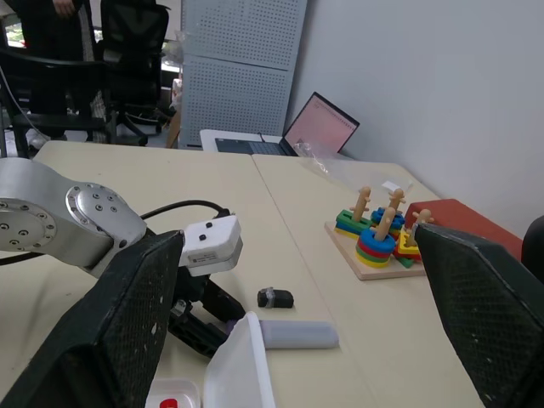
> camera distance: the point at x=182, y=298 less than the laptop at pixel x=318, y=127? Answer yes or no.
yes
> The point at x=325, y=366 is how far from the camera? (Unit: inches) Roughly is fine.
13
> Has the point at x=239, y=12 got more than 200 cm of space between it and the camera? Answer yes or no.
no
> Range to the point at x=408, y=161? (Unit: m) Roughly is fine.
0.88
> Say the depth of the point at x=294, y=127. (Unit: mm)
1300
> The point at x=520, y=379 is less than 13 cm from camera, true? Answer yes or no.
yes
